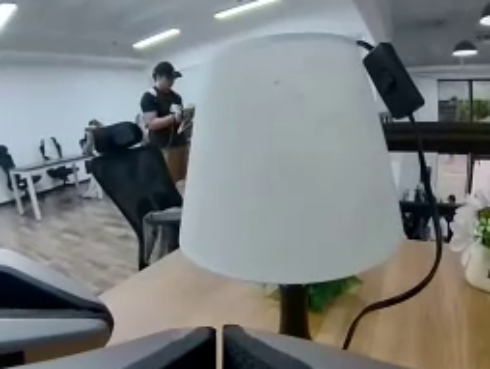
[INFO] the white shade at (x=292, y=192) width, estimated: 6.4 in.
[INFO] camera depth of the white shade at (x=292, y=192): 7.8 in.
